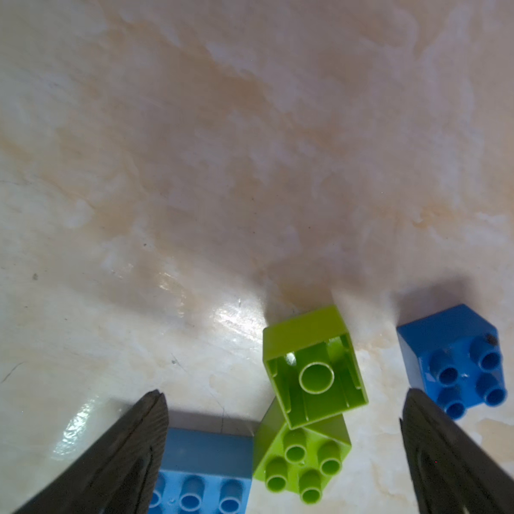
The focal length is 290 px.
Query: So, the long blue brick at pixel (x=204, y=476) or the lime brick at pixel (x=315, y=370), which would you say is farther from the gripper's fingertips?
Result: the long blue brick
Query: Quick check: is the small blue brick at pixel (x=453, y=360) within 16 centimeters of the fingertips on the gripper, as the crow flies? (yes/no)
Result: yes
